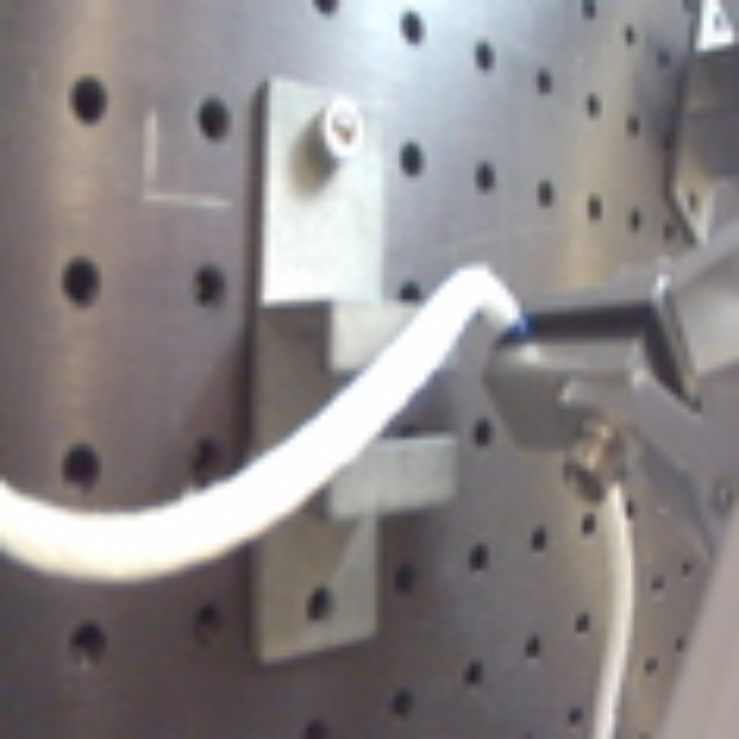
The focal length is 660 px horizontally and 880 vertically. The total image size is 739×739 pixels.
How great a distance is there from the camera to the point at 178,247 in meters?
0.12

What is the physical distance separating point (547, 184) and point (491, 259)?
3.1 cm

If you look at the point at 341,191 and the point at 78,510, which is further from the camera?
the point at 341,191

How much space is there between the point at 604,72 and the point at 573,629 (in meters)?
0.13

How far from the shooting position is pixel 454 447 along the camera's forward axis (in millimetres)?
121

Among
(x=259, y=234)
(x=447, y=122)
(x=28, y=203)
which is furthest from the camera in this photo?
(x=447, y=122)

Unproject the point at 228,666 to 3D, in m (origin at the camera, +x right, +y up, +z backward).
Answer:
(-0.028, -0.045, -0.125)

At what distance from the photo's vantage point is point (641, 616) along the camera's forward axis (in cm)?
21.8

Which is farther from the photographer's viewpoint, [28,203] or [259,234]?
[259,234]

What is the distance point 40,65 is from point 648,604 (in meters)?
0.23

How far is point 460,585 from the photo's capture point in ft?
0.53

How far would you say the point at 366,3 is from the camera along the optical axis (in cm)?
13.9

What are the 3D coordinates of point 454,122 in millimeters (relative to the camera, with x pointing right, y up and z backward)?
(21, 45, -156)

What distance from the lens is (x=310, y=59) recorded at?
13.1cm

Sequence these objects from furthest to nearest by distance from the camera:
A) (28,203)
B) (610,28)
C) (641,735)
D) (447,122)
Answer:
(641,735), (610,28), (447,122), (28,203)

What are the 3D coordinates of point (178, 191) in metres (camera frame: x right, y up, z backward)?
(-0.035, 0.025, -0.116)

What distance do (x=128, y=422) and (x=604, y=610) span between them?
0.16m

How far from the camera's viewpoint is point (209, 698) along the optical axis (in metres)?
0.12

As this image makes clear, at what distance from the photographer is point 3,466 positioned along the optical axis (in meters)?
0.10

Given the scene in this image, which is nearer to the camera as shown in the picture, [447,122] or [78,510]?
[78,510]

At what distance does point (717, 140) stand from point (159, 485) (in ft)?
0.71

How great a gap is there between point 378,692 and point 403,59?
0.364ft

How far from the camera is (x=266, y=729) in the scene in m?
0.13
